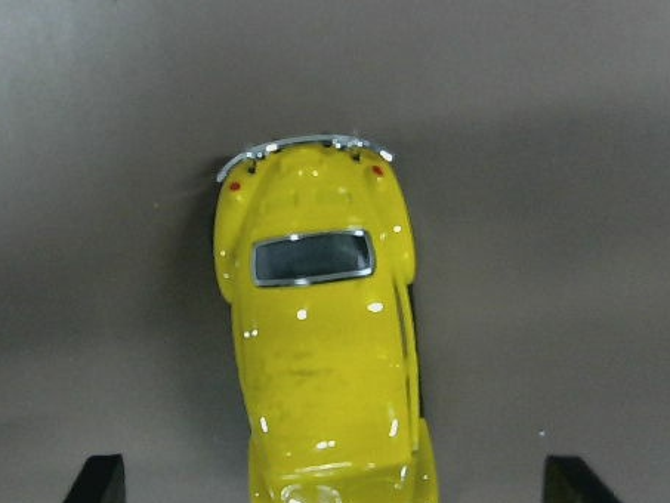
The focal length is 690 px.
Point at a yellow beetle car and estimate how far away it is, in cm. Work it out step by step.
Position in the image: (315, 247)
Endpoints: (236, 353), (414, 334)
Apparent span = sqrt((414 - 236)^2 + (353 - 334)^2) = 179 px
Real span ≈ 4.1 cm
Depth = focal length * real span / apparent span = 690 * 4.1 / 179 = 15.8 cm
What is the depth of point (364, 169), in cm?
15.7
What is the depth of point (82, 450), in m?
0.197
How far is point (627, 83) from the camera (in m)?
0.166
